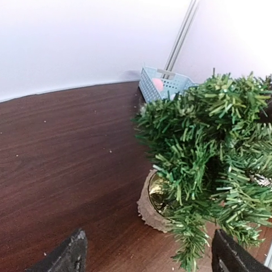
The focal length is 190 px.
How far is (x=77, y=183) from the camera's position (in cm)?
32.9

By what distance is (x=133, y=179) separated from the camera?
37.3cm

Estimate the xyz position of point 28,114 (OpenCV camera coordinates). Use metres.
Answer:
(-0.271, -0.055, 0.428)

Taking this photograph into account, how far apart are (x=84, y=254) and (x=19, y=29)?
0.525 metres

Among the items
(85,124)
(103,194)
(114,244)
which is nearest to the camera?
(114,244)

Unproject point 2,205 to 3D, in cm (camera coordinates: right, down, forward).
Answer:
(-21.9, 11.0, 24.5)

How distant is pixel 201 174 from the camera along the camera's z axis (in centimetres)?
13.6

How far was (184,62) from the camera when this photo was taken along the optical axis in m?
0.846

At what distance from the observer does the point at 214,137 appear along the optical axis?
14.3 centimetres

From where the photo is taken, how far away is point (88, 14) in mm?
481

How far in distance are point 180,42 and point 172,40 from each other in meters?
0.041

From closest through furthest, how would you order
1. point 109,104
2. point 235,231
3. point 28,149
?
point 235,231 → point 28,149 → point 109,104

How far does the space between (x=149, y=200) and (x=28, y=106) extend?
0.395 metres

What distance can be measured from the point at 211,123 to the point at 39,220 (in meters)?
0.275

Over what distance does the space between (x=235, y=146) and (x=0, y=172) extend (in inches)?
14.50

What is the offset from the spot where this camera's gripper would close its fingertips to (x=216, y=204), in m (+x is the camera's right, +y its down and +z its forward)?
(0.059, 0.000, 0.048)

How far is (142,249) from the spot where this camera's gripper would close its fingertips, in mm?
211

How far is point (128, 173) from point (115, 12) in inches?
19.92

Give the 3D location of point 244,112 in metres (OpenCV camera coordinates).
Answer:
(0.082, -0.018, 0.127)

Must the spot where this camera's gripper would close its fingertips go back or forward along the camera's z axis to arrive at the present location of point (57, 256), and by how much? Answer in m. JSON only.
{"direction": "back", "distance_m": 0.028}

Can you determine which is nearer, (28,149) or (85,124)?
(28,149)

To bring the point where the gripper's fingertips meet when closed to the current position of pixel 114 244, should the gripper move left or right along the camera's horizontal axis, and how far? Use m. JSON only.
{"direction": "left", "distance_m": 0.041}

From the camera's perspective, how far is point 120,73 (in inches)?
28.72

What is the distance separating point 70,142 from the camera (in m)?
0.401

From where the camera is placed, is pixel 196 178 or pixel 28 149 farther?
pixel 28 149

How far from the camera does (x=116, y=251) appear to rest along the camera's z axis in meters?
0.251
